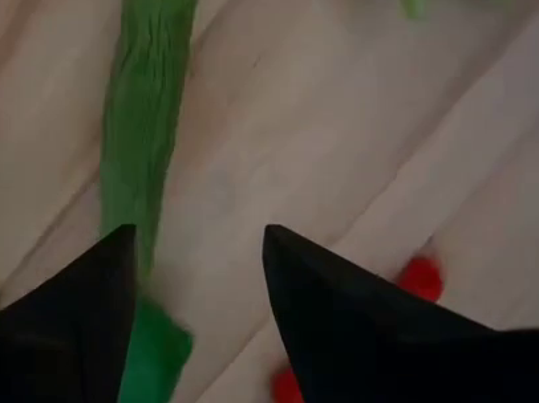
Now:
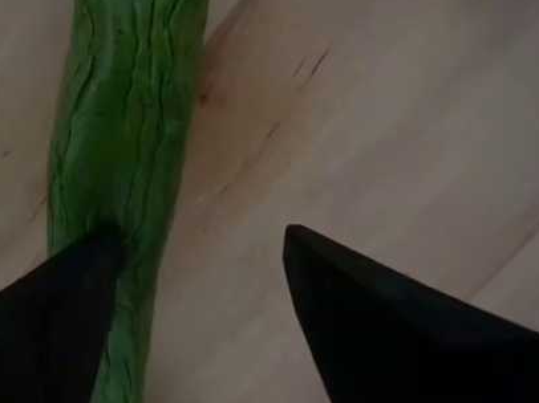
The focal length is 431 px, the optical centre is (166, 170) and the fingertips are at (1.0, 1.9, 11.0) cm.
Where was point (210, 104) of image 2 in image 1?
[196, 78]
